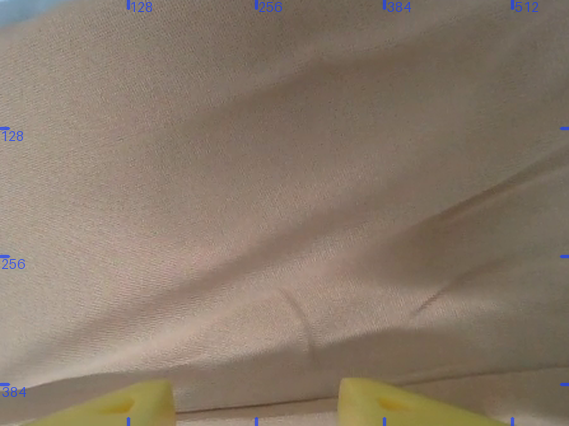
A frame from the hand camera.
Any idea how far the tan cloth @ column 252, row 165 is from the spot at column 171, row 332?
Straight line: 54 mm.
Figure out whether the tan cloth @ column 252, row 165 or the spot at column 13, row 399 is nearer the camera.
I'd say the tan cloth @ column 252, row 165.
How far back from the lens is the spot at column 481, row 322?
Maybe 113 mm.
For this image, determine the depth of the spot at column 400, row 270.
It's about 111 mm away.
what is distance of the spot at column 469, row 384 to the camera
Around 120 mm.
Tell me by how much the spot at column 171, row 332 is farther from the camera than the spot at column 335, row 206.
25 mm, approximately.
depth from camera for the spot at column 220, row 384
137 mm or so.
